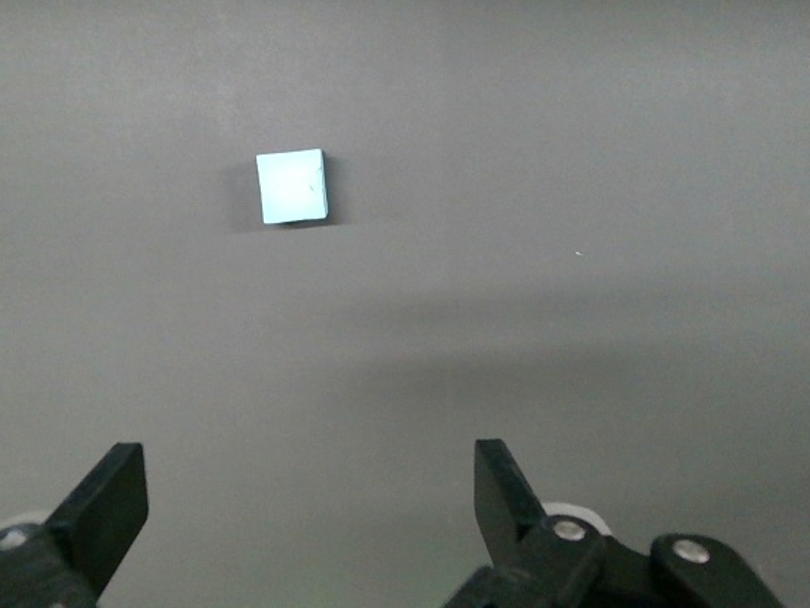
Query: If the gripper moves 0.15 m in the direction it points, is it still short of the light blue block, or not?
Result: yes
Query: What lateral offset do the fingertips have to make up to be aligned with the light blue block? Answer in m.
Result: left by 0.040 m
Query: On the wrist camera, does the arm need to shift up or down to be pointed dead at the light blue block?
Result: up
